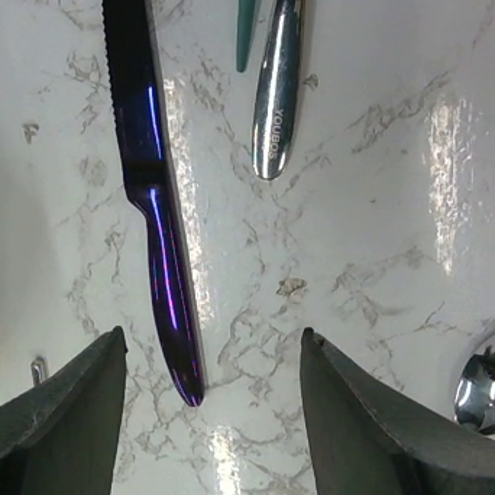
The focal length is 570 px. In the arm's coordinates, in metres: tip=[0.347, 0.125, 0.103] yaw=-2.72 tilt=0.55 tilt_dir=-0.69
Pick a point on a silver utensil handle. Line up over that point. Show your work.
Silver utensil handle: pixel (277, 90)
Where the gripper would land: (271, 238)
Gap right in the image ≈ 0.001 m
Gap up in the image ≈ 0.059 m
Image right, in the arm's axes = (cos(yaw), sin(yaw)) = (cos(-2.72), sin(-2.72)) = (-0.912, -0.409)
Image up, in the arm's axes = (-sin(yaw), cos(yaw)) = (0.409, -0.912)
Move = gap right · image right + gap up · image up = 0.001 · (-0.912, -0.409) + 0.059 · (0.409, -0.912) = (0.023, -0.054) m
Goal = tip + move = (0.347, 0.125) + (0.023, -0.054) = (0.370, 0.071) m
Distance to move = √(0.023² + (-0.054)²) = 0.059 m
Already lined up (within 0.02 m)? 0.059 ≥ 0.02, so no
